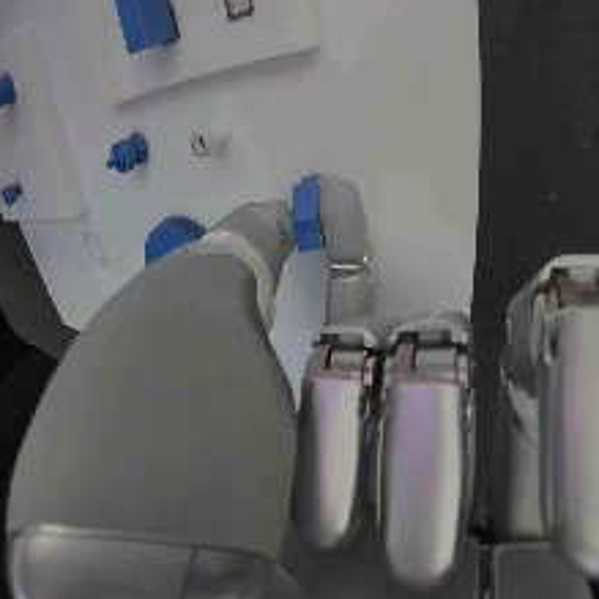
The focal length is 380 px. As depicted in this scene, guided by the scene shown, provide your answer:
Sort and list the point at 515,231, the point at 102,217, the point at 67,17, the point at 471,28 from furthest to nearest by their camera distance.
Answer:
the point at 102,217 → the point at 67,17 → the point at 515,231 → the point at 471,28

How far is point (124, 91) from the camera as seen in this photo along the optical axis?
14.8 cm

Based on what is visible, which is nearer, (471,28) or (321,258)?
(471,28)

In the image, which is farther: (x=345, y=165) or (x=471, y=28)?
(x=345, y=165)

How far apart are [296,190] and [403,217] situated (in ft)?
0.13

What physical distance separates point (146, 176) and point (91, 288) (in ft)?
0.43

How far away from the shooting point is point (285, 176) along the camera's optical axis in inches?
5.63

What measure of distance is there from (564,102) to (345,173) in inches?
3.03

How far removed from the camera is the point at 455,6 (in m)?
0.09

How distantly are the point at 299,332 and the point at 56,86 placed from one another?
0.593 feet

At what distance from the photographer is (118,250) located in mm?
222

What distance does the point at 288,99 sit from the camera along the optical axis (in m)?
0.13

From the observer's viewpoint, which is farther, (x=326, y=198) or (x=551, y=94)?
(x=326, y=198)

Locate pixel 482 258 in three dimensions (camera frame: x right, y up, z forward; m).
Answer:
(0.066, 0.012, 0.125)

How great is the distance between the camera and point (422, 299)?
143mm

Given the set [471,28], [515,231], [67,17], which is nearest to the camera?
[471,28]

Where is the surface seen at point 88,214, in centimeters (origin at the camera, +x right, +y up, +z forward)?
(-13.9, 4.4, 22.0)

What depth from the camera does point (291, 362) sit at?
7.69 inches

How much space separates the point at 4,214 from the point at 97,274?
0.386 ft

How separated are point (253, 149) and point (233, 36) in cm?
3.8

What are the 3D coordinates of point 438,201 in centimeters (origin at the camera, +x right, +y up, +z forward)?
(4.8, 2.7, 12.1)

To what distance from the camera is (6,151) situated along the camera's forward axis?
21.3 cm

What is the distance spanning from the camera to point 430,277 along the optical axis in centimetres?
13.7
